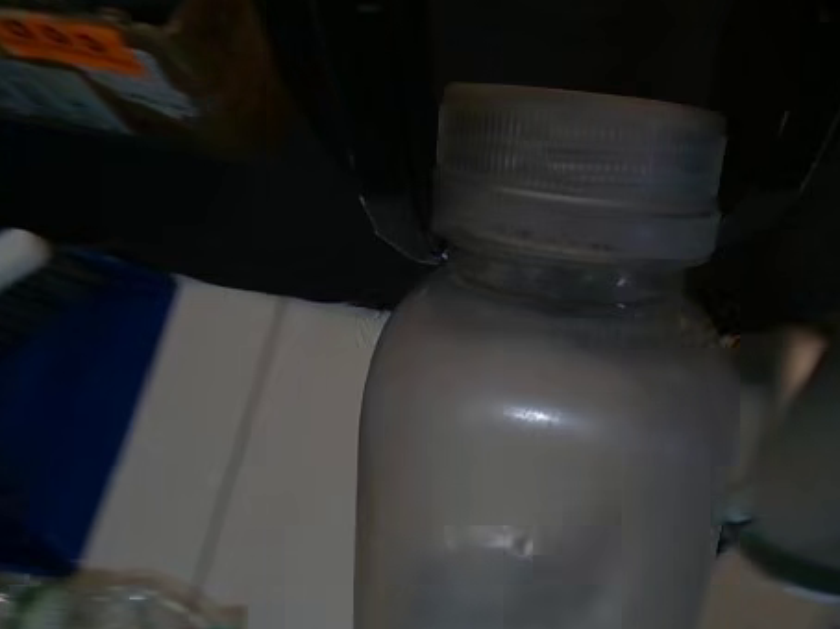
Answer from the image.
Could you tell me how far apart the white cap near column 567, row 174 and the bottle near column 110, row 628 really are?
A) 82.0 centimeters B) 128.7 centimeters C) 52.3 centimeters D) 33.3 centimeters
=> C) 52.3 centimeters
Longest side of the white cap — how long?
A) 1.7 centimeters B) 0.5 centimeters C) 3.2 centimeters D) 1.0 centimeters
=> C) 3.2 centimeters
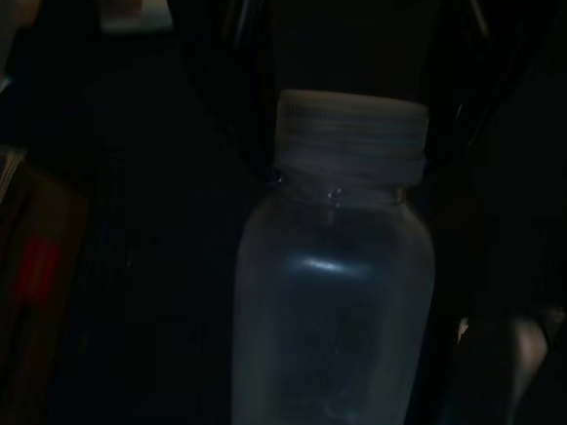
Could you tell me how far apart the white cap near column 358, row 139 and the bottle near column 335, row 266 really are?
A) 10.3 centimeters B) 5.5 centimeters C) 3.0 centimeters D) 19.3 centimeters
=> C) 3.0 centimeters
